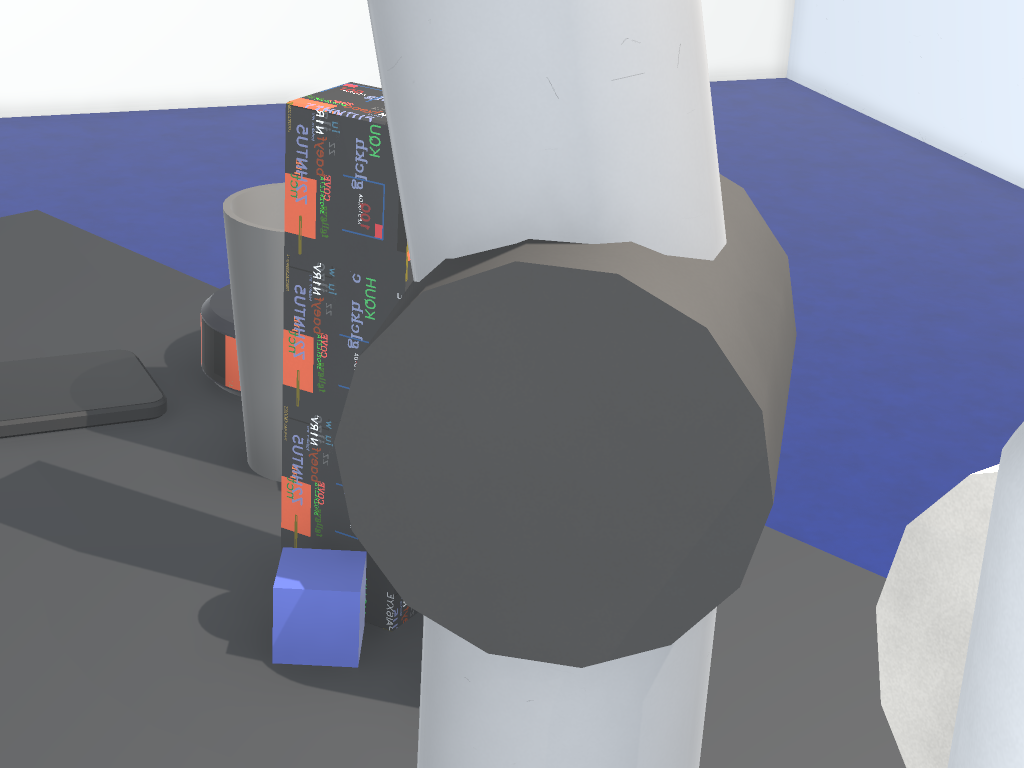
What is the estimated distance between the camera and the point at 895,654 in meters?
0.454

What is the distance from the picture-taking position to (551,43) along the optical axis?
377 mm

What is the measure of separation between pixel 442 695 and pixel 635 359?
111 mm

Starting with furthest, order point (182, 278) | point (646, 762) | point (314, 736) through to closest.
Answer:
point (182, 278) → point (314, 736) → point (646, 762)

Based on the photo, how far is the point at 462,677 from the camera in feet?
1.446

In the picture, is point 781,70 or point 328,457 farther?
point 781,70

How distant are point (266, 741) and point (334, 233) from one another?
17.0cm

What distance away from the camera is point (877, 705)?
66.6 centimetres

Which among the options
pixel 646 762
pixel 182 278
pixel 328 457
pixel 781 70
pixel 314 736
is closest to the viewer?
pixel 646 762

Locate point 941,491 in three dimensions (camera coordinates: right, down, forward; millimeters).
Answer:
(559, 140, 2496)

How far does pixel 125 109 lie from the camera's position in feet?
13.069

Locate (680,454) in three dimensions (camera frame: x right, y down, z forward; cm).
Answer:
(3.4, 1.4, 38.7)

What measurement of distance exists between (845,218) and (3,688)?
120.65 inches

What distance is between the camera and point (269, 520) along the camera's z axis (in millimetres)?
769

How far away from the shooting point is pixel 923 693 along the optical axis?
450 mm

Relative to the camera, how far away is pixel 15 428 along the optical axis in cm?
82.5

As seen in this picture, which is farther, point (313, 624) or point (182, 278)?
point (182, 278)

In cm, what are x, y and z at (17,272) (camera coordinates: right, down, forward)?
(-26.2, -5.9, 101.7)

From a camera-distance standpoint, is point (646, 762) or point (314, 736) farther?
point (314, 736)

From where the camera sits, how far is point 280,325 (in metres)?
0.768

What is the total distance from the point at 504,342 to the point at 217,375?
51.4 cm

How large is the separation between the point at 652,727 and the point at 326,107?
0.277m

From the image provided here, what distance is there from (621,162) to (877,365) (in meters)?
2.562
